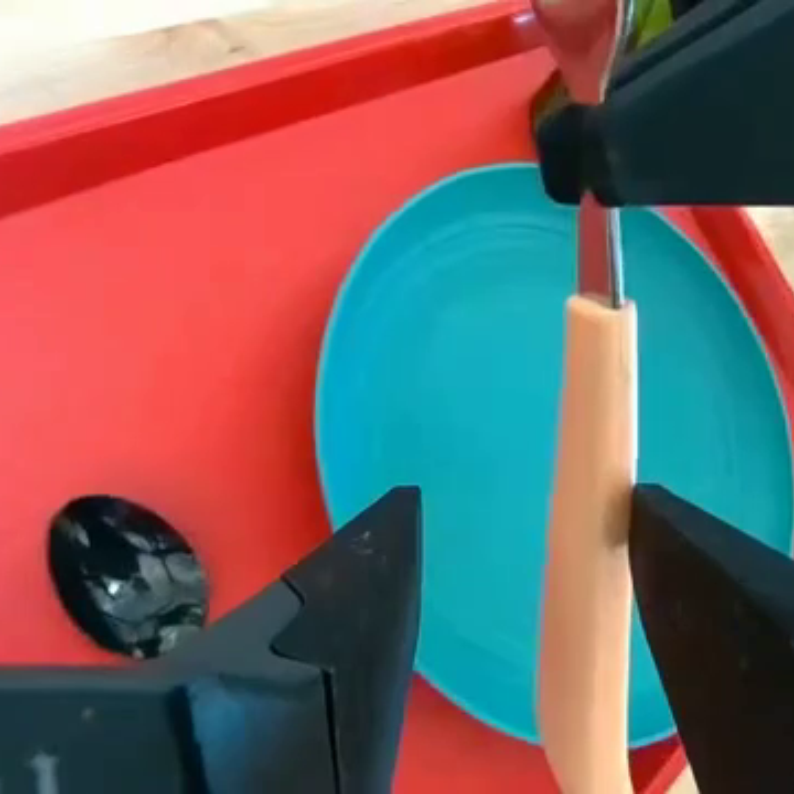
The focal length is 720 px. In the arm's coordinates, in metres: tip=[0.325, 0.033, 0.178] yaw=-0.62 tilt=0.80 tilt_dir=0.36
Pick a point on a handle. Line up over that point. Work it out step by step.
Handle: at (594, 444)
Where the gripper would land: (528, 527)
Error right in the picture ≈ 0.003 m
Error up in the picture ≈ 0.011 m
Picture right, in the arm's axes = (cos(yaw), sin(yaw)) = (cos(-0.62), sin(-0.62)) = (0.814, -0.581)
Picture up, in the arm's axes = (-sin(yaw), cos(yaw)) = (0.581, 0.814)
Move = error right × picture right + error up × picture up = 0.003 × (0.814, -0.581) + 0.011 × (0.581, 0.814) = (0.009, 0.007) m
Target = tip + move = (0.325, 0.033) + (0.009, 0.007) = (0.334, 0.040) m
Distance to move = √(0.009² + 0.007²) = 0.011 m
Lined up before moving (within 0.02 m)? 0.011 < 0.02, so yes
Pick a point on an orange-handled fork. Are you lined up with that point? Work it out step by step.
Orange-handled fork: at (589, 508)
Where the gripper would land: (528, 527)
Error right in the picture ≈ 0.005 m
Error up in the picture ≈ 0.003 m
Picture right, in the arm's axes = (cos(yaw), sin(yaw)) = (cos(-0.62), sin(-0.62)) = (0.814, -0.581)
Picture up, in the arm's axes = (-sin(yaw), cos(yaw)) = (0.581, 0.814)
Move = error right × picture right + error up × picture up = 0.005 × (0.814, -0.581) + 0.003 × (0.581, 0.814) = (0.006, 0.000) m
Target = tip + move = (0.325, 0.033) + (0.006, 0.000) = (0.331, 0.033) m
Distance to move = √(0.006² + 0.000²) = 0.006 m
Lined up (within 0.02 m)? 0.006 < 0.02, so yes
